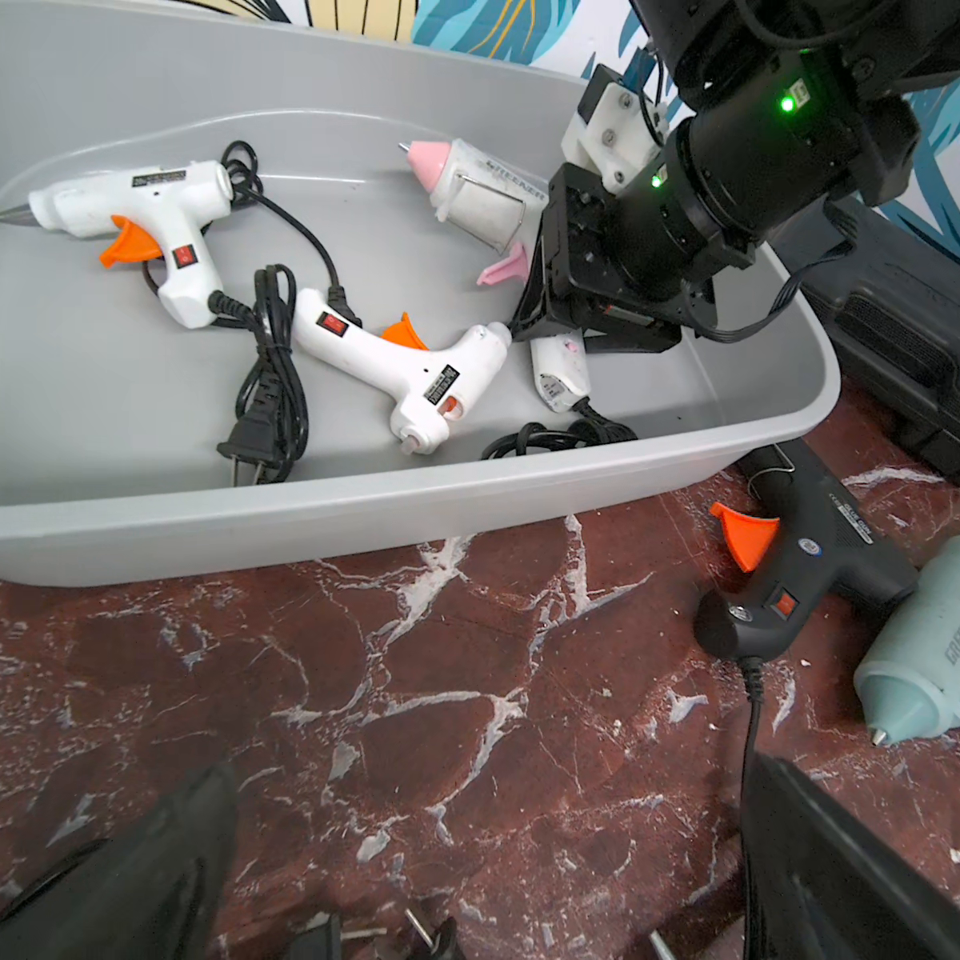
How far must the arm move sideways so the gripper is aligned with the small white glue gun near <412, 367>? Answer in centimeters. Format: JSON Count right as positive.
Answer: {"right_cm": -4.3}
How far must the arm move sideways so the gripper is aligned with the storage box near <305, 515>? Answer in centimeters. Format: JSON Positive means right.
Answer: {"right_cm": -6.1}
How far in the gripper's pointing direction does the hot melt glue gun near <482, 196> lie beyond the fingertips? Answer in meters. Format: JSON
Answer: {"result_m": 0.329}
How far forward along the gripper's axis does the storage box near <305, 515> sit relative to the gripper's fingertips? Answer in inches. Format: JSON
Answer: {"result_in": 3.6}
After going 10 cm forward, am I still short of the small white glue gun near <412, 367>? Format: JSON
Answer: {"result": true}
